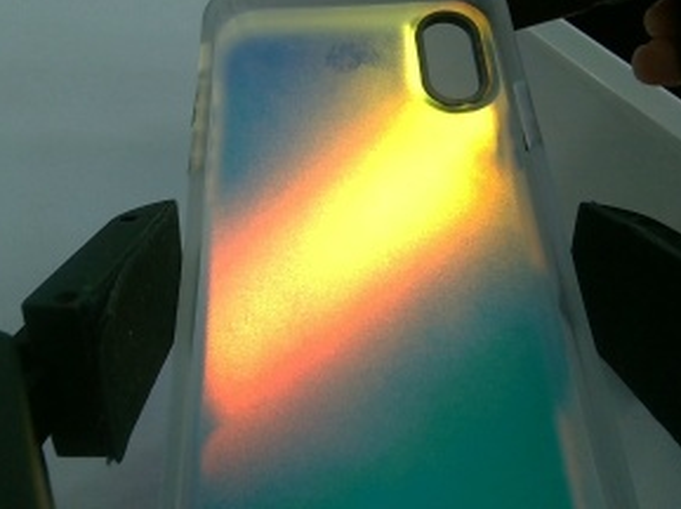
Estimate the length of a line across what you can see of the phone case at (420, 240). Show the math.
Actual size ≈ 6.1 cm
Edge pixels: (187, 240), (554, 240)
Apparent size = 554 - 187 = 367 px
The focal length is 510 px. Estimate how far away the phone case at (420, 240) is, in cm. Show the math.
Depth = focal length · actual size / apparent size = 510 · 6.1 / 367 = 8.5 cm
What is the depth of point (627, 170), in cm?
23.2
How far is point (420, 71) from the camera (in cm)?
10.3
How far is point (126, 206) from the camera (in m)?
0.187
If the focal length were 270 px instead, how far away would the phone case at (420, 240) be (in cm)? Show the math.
Depth = focal length · actual size / apparent size = 270 · 6.1 / 367 = 4.5 cm
